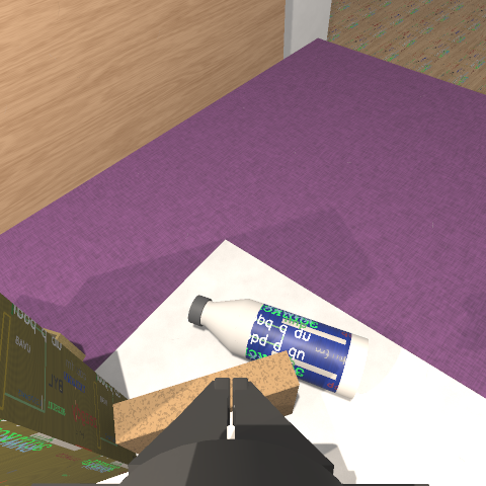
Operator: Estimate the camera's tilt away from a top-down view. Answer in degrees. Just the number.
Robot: 37
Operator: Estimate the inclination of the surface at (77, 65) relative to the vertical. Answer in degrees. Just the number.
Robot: 0
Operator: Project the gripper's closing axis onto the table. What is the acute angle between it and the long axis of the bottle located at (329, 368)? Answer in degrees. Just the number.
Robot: 23
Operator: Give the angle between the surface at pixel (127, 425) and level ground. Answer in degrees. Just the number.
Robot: 0
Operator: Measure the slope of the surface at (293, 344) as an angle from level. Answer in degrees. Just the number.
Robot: 22
